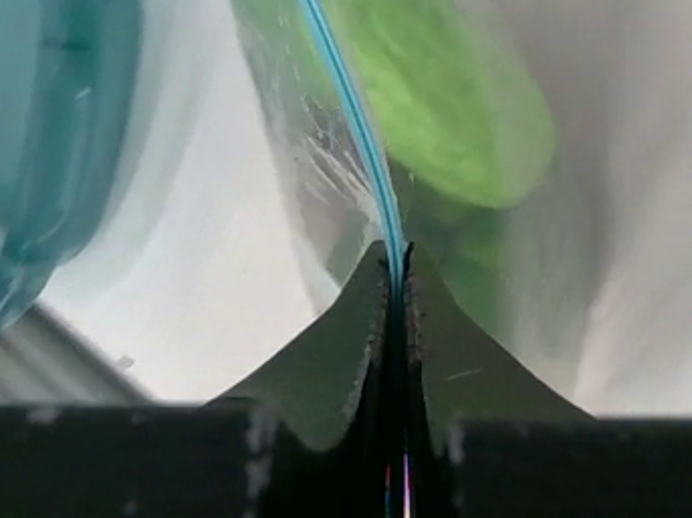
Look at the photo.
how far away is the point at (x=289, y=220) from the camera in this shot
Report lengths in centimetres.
39.5 centimetres
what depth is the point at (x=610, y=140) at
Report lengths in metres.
0.318 metres
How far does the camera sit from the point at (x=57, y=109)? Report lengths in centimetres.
35.0 centimetres
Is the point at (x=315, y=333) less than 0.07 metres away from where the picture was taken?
Nope
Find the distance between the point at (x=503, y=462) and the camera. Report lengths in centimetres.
4.2 centimetres
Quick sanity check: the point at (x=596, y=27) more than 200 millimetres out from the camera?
Yep
